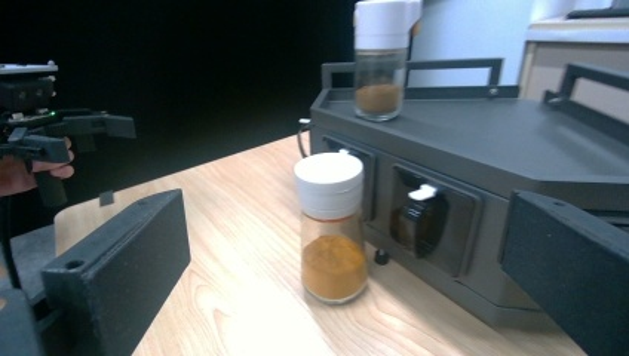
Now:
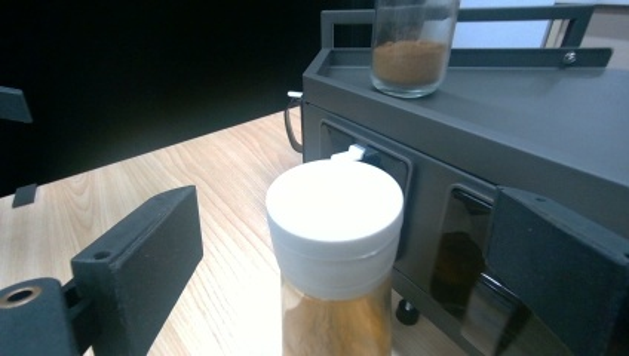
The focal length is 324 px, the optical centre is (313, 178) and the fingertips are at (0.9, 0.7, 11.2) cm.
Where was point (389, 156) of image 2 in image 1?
[362, 153]
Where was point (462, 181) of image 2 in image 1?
[398, 162]
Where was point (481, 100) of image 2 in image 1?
[428, 121]
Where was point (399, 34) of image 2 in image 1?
[372, 80]
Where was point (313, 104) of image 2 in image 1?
[317, 126]
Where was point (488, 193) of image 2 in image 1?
[411, 167]
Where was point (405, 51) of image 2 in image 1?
[375, 91]
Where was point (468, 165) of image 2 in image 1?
[404, 155]
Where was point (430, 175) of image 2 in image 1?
[384, 163]
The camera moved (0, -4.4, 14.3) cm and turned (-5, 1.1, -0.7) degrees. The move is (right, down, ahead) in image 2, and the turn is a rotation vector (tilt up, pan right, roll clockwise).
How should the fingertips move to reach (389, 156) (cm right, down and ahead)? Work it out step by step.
Match in image 1: (362, 153)
Lens distortion: small
Corrected for the turn = (362, 153) rotated by (5, -1.1, 0.7) degrees = (357, 125)
Parallax in x = 357 - 389 = -32 px
Pixels from centre = 357 - 313 = 44 px
Depth = (focal length · move right - pixels from centre · move ahead) / parallax = (324 · 0 - 44 · 14.3) / (-32) = (0 - 629.2) / (-32) = -629.2 / (-32) = 19.7 cm
Right of the camera = (x - centre x) · depth / focal length = (389 - 313) · 19.7 / 324 = 4.6 cm
Down from the camera = (y - centre y) · depth / focal length = (156 - 178) · 19.7 / 324 = -1.3 cm
Offset = (right, down, depth) - fingertips = (4.6, -1.3, 19.7) - (0.9, 0.7, 11.2) = (3.7, -2.0, 8.5) cm
Is that point where the fingertips would close? no
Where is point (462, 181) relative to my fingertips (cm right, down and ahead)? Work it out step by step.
Match in image 1: (398, 162)
Lens distortion: small
Corrected for the turn = (398, 162) rotated by (5, -1.1, 0.7) degrees = (392, 135)
Parallax in x = 392 - 462 = -70 px
Pixels from centre = 392 - 313 = 79 px
Depth = (focal length · move right - pixels from centre · move ahead) / parallax = (324 · 0 - 79 · 14.3) / (-70) = (0 - 1129.7) / (-70) = -1129.7 / (-70) = 16.1 cm
Right of the camera = (x - centre x) · depth / focal length = (462 - 313) · 16.1 / 324 = 7.4 cm
Down from the camera = (y - centre y) · depth / focal length = (181 - 178) · 16.1 / 324 = 0.1 cm
Offset = (right, down, depth) - fingertips = (7.4, 0.1, 16.1) - (0.9, 0.7, 11.2) = (6.5, -0.6, 4.9) cm
Is that point where the fingertips would close? no
